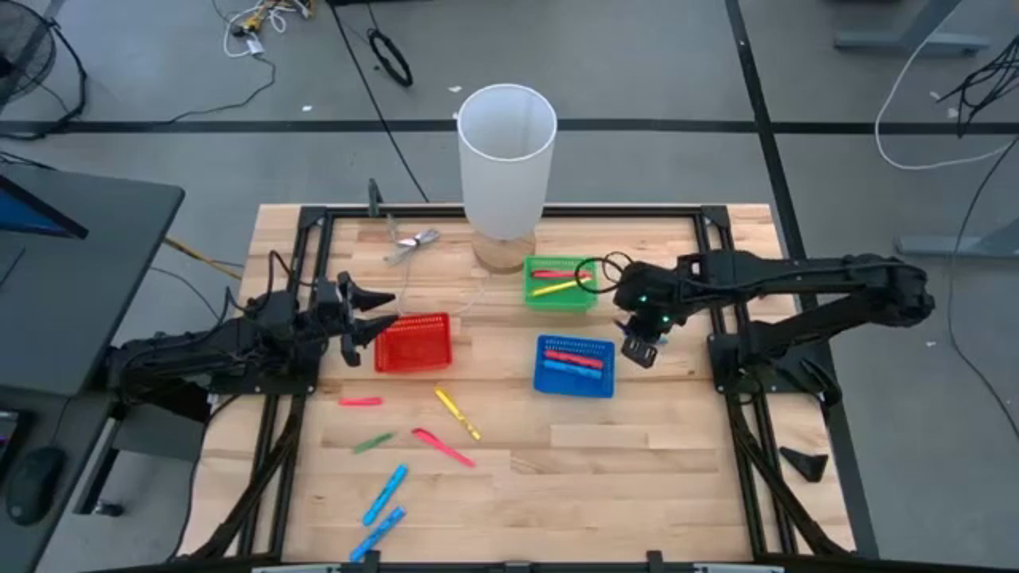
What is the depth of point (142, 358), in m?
0.84
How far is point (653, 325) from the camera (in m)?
0.84
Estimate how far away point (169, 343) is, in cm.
85.2
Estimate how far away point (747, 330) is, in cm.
91.8
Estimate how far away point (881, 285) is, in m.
0.65
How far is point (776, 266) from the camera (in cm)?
68.7
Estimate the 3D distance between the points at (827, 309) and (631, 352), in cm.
31.2
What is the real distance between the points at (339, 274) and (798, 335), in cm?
79.5
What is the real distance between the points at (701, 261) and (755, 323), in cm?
26.4
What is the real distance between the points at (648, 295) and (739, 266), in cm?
12.7
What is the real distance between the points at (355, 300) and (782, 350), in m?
0.76
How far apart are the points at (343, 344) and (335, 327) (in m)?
0.06
